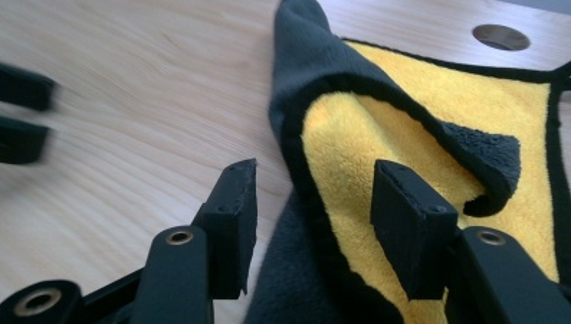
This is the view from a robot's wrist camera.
What's the depth of the spot at pixel (x=88, y=295) in this frame in centimetres? Leave out the unit.
6.1
How far away from the viewer does the spot at pixel (x=318, y=290) sit in centimetres? Leave out the unit.
12.9
Depth difference? the spot at pixel (x=112, y=48) vs. the spot at pixel (x=286, y=215). Measure in centimetres. Leave out the unit.
11.1
Would the spot at pixel (x=426, y=275) be more than 3 centimetres from the camera in this shot?
yep
Camera distance of the spot at pixel (x=309, y=13) in centimetres? Leave out the unit.
26.7
I want to know how far the spot at pixel (x=473, y=133) is from the camera. Measure in centimetres. Leave out the unit.
19.4
Estimate how far the spot at pixel (x=309, y=13) lies from the spot at pixel (x=318, y=290) in the physical scene. Measure in centimetres. Leave out the unit.
22.7
